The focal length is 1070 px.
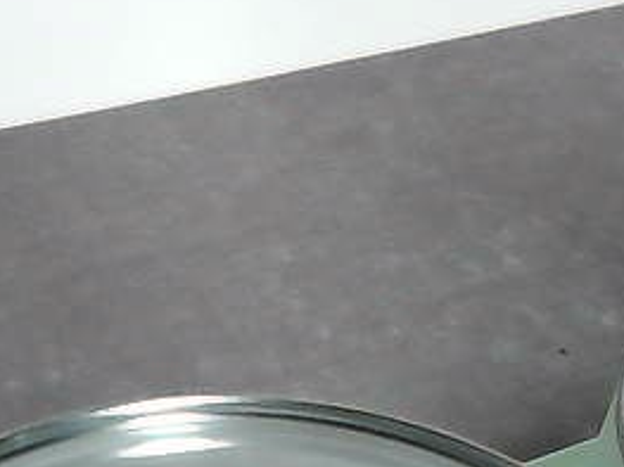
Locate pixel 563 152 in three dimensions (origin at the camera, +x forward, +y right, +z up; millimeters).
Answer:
(697, 156, 49)

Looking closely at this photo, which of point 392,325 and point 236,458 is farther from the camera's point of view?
point 392,325

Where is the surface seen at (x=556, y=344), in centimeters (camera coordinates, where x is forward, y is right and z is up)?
(55.8, 12.5, -5.8)

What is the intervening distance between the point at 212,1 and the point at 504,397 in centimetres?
31.0

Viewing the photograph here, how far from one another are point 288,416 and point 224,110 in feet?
1.746

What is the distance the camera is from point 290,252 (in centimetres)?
59.3

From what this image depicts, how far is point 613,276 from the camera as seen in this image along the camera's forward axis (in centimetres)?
60.7

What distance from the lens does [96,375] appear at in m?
0.505

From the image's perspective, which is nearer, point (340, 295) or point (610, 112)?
point (340, 295)

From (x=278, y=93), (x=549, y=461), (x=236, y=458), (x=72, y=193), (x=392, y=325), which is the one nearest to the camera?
(x=236, y=458)

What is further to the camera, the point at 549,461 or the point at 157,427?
the point at 549,461

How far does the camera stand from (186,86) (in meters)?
0.707

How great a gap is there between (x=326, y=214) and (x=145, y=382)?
16.8cm

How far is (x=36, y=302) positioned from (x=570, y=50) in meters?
0.443

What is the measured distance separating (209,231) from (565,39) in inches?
13.56

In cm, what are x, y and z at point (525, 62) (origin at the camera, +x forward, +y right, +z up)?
(77.9, 14.7, 11.6)

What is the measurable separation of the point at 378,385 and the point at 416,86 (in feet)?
0.922

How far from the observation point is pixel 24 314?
0.535 m

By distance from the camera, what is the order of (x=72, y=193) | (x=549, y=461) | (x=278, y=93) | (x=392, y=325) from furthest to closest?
(x=278, y=93)
(x=72, y=193)
(x=392, y=325)
(x=549, y=461)

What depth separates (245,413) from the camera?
0.182 metres

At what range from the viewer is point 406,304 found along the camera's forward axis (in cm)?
57.0

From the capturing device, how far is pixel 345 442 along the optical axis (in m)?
0.179

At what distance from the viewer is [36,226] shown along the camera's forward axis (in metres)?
0.589
